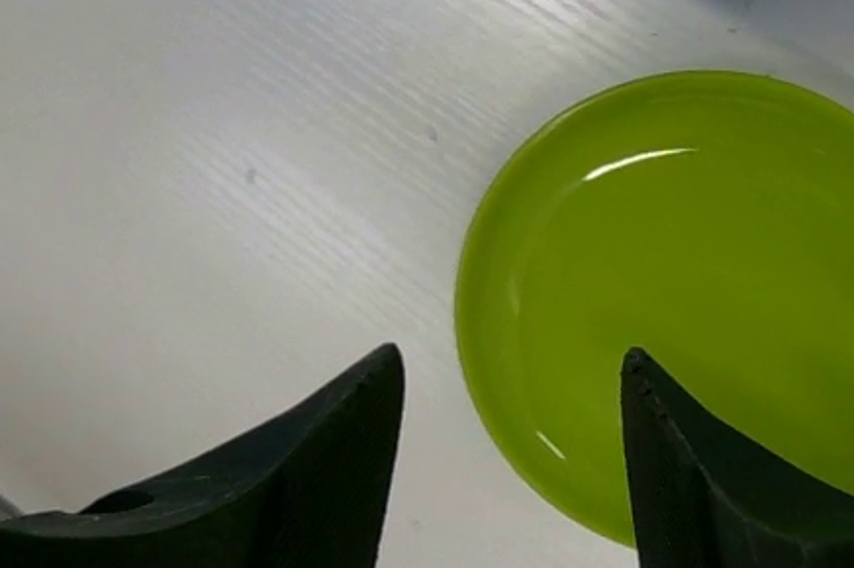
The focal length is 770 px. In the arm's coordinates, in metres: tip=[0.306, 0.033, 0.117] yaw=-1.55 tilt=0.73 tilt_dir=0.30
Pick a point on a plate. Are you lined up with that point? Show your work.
Plate: at (721, 222)
Spot straight below the gripper: (598, 270)
Offset right in the image ≈ 0.037 m
Offset up in the image ≈ 0.016 m
Image right, in the arm's axes = (cos(yaw), sin(yaw)) = (cos(-1.55), sin(-1.55)) = (0.021, -1.000)
Image up, in the arm's axes = (-sin(yaw), cos(yaw)) = (1.000, 0.021)
Move = offset right · image right + offset up · image up = 0.037 · (0.021, -1.000) + 0.016 · (1.000, 0.021) = (0.017, -0.037) m
New position = tip + move = (0.306, 0.033) + (0.017, -0.037) = (0.323, -0.004) m
Length of the move = √(0.017² + (-0.037)²) = 0.041 m
Lined up (within 0.02 m)? 0.041 ≥ 0.02, so no
